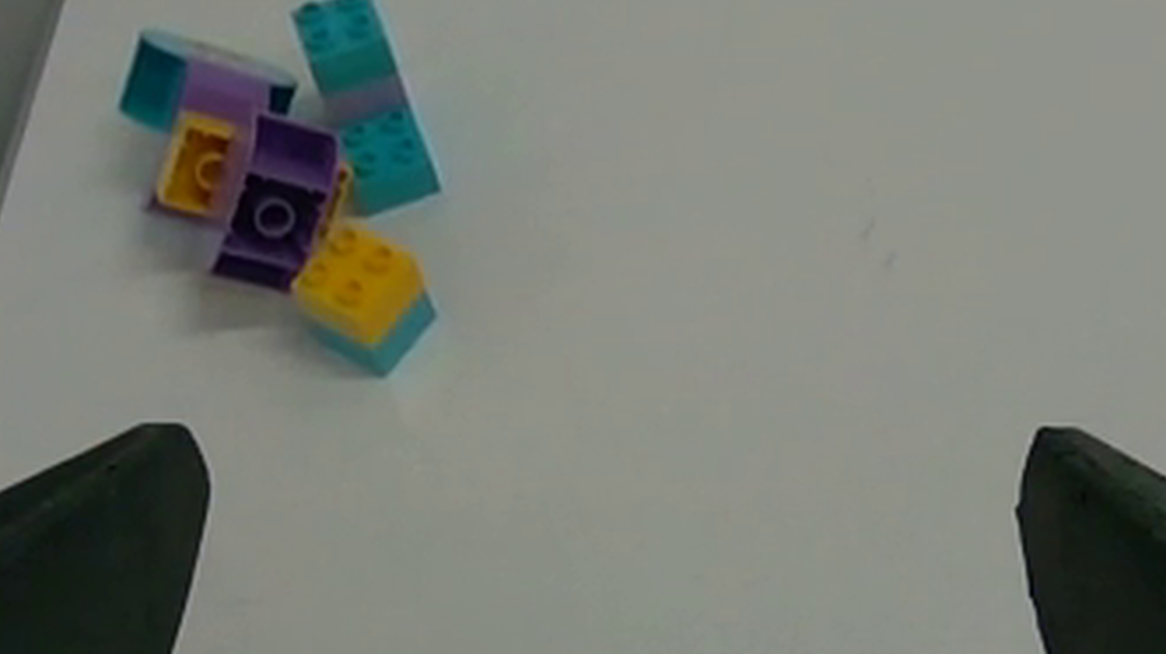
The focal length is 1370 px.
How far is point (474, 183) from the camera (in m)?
0.541
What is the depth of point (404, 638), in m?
0.437
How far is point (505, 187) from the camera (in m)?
0.539
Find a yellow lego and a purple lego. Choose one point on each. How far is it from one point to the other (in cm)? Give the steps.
Yellow lego: at (355, 288), depth ≈ 47.0 cm
Purple lego: at (278, 190), depth ≈ 47.3 cm
Gap across the image ≈ 4.4 cm
Depth gap = 47.3 - 47.0 = 0.3 cm
Total distance = √(gap across the image² + depth gap²) = √(4.4² + 0.3²) = 4.4 cm
